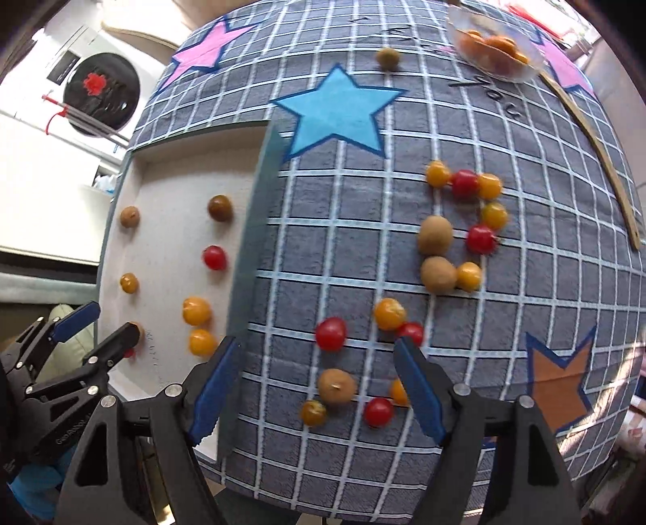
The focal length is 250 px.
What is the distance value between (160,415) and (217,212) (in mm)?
162

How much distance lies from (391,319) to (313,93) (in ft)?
0.71

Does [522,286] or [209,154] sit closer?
[522,286]

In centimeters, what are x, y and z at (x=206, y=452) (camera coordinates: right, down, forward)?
(-9.7, 15.5, 16.0)

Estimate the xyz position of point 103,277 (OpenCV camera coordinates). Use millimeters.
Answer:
(-252, 2, 213)

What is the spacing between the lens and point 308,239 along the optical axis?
0.18m

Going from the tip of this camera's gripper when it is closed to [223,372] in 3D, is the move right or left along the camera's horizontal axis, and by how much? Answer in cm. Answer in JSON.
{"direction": "left", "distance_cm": 3.8}

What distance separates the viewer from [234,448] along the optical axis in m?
0.18

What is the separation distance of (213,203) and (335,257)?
10.7cm

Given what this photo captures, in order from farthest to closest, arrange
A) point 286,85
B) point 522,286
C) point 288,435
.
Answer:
point 286,85
point 288,435
point 522,286

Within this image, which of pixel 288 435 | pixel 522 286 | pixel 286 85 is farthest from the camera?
pixel 286 85

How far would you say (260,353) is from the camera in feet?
0.61

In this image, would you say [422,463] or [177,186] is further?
[177,186]

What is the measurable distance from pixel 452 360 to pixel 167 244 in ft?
0.89

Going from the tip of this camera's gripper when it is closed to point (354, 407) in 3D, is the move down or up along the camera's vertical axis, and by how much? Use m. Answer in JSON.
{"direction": "down", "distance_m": 0.062}

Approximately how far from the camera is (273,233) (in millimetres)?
191

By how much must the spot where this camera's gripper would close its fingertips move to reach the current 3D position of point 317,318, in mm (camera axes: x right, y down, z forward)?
(-1, -6, 49)

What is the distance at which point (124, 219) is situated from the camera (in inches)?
8.44

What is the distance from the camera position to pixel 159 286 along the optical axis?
0.21 meters

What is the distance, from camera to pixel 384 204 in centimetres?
17.2

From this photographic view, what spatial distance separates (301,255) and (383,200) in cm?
7.4

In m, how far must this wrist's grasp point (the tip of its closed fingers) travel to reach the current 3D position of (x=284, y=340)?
0.06

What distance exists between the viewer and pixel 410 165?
0.17 metres

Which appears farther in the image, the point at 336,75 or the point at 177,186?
the point at 177,186

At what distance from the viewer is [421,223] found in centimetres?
16.5

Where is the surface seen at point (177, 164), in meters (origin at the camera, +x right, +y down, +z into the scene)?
(-0.156, -0.124, 0.226)
